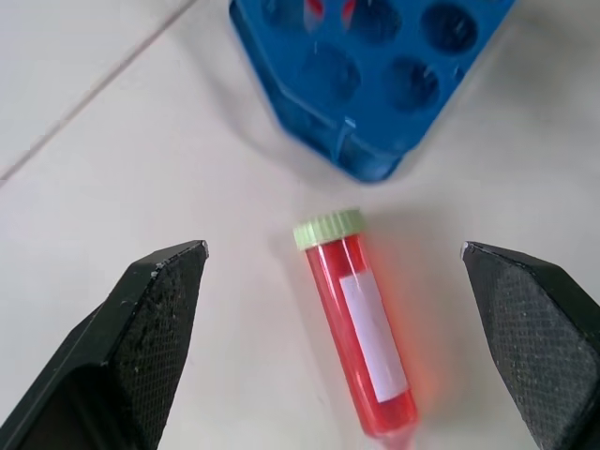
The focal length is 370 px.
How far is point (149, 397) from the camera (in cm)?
6.5
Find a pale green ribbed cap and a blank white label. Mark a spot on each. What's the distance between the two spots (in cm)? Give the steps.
Pale green ribbed cap: pixel (336, 225), depth ≈ 17.5 cm
Blank white label: pixel (361, 292), depth ≈ 16.7 cm
Difference in the image plane ≈ 3.2 cm
Depth difference = 17.5 - 16.7 = 0.8 cm
Straight-line distance = √(difference in the image plane² + depth difference²) = √(3.2² + 0.8²) = 3.3 cm
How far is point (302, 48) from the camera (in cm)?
15.7
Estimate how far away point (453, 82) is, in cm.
15.7
